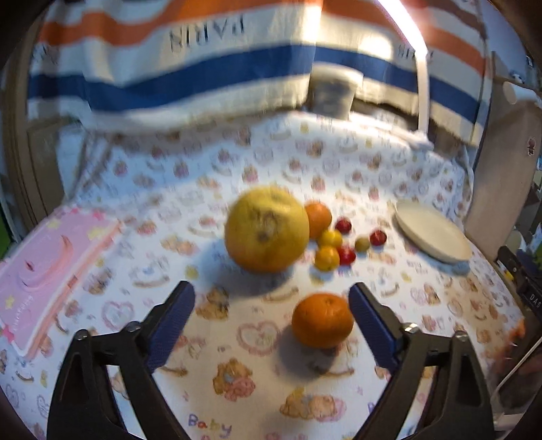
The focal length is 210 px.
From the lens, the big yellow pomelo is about 0.175 m away.
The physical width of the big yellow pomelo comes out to 0.082 m.
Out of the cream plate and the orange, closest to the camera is the orange.
